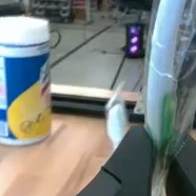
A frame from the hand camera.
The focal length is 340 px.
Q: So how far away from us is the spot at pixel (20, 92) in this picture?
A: The spot at pixel (20, 92) sits about 57.1 cm away.
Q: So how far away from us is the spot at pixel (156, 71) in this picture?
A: The spot at pixel (156, 71) sits about 9.4 cm away.
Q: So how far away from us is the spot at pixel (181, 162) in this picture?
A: The spot at pixel (181, 162) sits about 7.9 cm away.
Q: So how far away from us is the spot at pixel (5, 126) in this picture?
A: The spot at pixel (5, 126) sits about 59.5 cm away.
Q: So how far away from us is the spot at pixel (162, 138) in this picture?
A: The spot at pixel (162, 138) sits about 9.3 cm away.
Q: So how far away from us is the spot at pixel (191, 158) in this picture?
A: The spot at pixel (191, 158) sits about 8.1 cm away.
